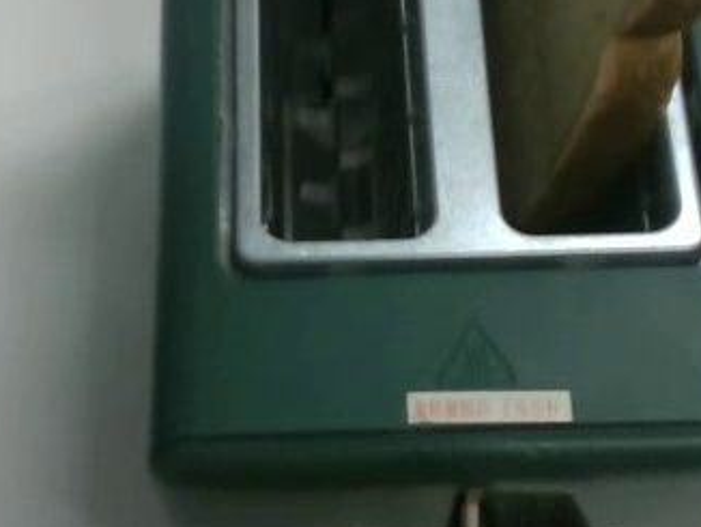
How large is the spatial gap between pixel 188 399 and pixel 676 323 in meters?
0.093

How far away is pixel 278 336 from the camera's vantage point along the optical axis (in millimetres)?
244

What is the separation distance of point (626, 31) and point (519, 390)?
7.2cm

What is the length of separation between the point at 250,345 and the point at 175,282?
0.068 feet

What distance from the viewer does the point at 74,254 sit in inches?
16.96

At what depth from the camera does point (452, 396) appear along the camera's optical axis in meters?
0.239

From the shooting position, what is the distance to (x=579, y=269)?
0.252 meters

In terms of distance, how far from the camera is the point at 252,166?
10.31 inches

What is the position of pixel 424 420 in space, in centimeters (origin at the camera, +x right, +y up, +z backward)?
(1.4, -2.9, -23.7)

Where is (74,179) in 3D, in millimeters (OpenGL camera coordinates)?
(-94, 29, -445)

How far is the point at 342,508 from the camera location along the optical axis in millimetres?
250

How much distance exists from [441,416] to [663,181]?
71 millimetres

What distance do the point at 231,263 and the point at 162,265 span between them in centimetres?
1.4

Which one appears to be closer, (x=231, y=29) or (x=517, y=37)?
(x=231, y=29)

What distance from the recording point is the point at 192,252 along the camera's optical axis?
253 mm

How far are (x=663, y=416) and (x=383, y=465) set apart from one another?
5.2 cm

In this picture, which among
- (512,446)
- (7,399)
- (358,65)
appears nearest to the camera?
(512,446)

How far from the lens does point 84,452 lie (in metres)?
0.398

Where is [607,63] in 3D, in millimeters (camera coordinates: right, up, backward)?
(50, 39, -260)

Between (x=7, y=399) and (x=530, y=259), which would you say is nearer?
(x=530, y=259)

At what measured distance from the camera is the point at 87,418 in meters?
0.403

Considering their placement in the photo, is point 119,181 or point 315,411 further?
point 119,181

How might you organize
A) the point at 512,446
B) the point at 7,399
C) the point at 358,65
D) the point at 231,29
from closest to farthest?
the point at 512,446 → the point at 231,29 → the point at 358,65 → the point at 7,399
